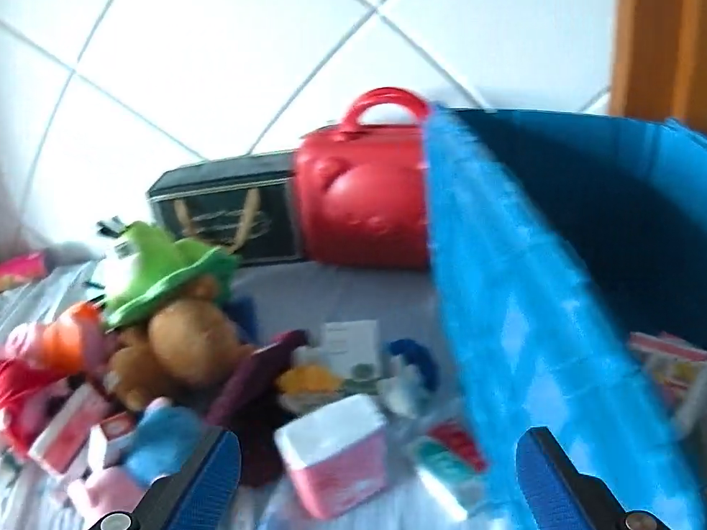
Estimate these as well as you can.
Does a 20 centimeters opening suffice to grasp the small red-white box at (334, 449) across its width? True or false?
True
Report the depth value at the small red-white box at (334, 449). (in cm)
36.8 centimeters
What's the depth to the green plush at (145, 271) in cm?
52.2 centimeters
